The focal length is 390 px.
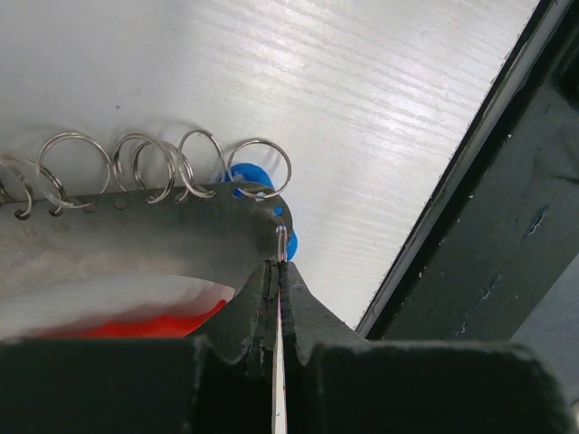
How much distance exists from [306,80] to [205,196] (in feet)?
0.18

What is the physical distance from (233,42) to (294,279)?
0.258 feet

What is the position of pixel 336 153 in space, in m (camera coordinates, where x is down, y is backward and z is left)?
(-0.026, -0.163, -0.019)

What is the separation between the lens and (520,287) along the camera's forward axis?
10.73 inches

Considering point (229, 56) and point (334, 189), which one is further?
point (334, 189)

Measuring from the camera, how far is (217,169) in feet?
0.48

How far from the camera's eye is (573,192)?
23.8 centimetres

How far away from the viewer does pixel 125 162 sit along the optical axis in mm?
133

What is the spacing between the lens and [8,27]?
0.343 feet

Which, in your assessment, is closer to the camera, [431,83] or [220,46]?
[220,46]

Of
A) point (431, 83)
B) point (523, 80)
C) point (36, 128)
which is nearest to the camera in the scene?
point (36, 128)

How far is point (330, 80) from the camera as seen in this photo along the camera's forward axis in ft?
0.48

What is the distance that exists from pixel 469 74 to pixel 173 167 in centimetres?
12.8

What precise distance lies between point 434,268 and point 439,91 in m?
0.11

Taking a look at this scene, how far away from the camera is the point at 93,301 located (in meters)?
0.16

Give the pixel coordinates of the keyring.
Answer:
(146,137)

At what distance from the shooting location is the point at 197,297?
0.567 ft

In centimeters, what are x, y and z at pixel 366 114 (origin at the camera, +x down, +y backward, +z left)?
(-4.1, -15.9, -3.1)
